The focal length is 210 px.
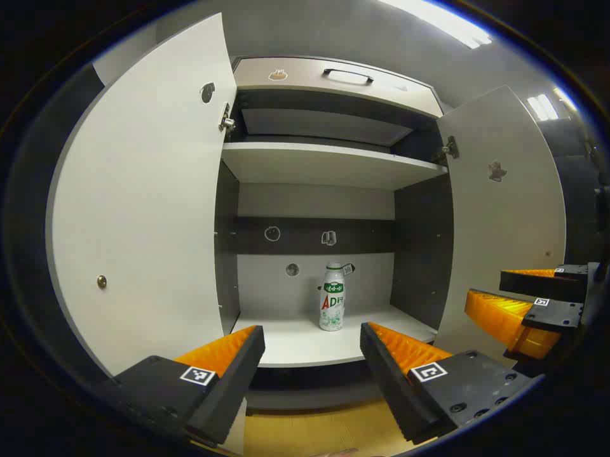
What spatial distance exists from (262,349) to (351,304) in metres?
0.522

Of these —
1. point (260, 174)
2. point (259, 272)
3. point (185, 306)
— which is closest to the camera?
point (185, 306)

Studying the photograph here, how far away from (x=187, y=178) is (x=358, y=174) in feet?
1.304

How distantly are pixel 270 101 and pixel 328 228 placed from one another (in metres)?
0.423

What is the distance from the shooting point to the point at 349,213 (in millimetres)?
603

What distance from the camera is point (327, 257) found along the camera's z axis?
0.587 m

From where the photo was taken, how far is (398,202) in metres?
0.603

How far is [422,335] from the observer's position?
0.371 metres

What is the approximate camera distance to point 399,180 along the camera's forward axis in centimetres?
50.1

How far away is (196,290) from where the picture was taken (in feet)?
0.745

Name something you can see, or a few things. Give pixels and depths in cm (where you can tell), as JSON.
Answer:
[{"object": "dark handle", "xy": [347, 75]}, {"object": "white bottle", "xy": [332, 298], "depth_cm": 44.8}]

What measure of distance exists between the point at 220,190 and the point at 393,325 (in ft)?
1.873

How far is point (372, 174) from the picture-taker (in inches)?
18.59

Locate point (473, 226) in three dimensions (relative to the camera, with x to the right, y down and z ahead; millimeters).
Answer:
(324, -6, 294)

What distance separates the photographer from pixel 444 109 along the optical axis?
1.101ft

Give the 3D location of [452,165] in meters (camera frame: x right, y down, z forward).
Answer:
(0.321, -0.159, 0.338)

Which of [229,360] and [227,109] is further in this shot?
[227,109]

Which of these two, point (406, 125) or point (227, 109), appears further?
point (406, 125)
